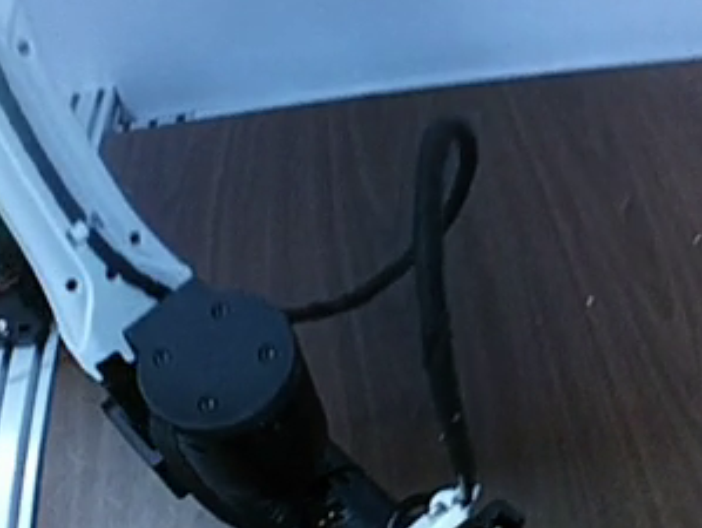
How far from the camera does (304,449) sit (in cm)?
28.5

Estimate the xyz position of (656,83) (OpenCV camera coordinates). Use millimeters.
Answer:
(294, -174, 718)

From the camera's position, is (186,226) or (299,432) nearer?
(299,432)

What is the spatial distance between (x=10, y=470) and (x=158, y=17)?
44.3cm

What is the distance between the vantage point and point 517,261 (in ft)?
1.98

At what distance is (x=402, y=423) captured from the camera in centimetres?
52.9

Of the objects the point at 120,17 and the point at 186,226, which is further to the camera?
the point at 120,17

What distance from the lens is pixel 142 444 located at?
13.82 inches

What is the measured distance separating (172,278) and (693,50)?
67.1 centimetres

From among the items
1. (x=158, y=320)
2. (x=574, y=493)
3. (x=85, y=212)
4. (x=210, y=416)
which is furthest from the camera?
(x=574, y=493)

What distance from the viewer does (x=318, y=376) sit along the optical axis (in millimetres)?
561

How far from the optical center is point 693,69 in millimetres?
728

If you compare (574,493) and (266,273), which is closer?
(574,493)

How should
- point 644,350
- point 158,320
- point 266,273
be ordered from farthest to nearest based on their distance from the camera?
1. point 266,273
2. point 644,350
3. point 158,320

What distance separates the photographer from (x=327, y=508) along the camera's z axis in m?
0.30

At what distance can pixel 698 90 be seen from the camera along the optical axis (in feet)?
2.31

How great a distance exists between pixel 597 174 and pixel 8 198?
49.4 centimetres

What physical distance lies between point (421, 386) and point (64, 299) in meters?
0.29

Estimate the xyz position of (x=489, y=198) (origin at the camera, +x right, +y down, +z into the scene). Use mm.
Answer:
(114, -54, 648)

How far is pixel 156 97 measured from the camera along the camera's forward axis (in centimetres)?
81.8

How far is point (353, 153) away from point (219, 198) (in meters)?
0.12

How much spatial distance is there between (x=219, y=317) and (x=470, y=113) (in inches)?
19.19

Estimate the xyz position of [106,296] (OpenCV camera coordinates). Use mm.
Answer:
(-102, 15, 323)
